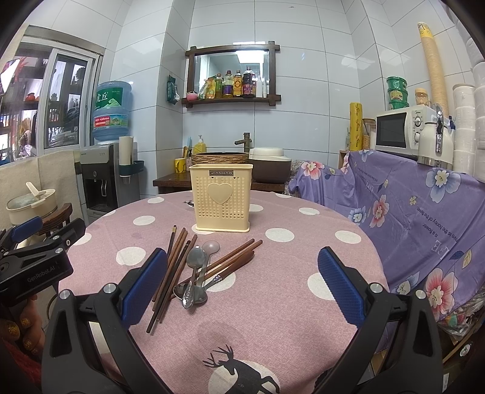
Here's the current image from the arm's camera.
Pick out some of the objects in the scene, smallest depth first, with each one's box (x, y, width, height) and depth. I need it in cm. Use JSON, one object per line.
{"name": "wooden chopstick", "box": [146, 241, 44, 92], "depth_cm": 23.4}
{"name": "wooden chopstick", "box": [156, 235, 41, 86], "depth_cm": 25.5}
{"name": "wooden chopstick", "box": [171, 240, 92, 59], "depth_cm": 30.1}
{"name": "metal spoon", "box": [181, 246, 25, 63], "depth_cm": 30.9}
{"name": "wooden chopstick", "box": [152, 227, 35, 75], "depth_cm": 30.9}
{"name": "cream plastic basket", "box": [190, 164, 63, 68], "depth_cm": 41.4}
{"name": "blue water bottle", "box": [93, 81, 39, 61], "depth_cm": 82.0}
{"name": "wood framed mirror", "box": [182, 41, 99, 67], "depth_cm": 125.9}

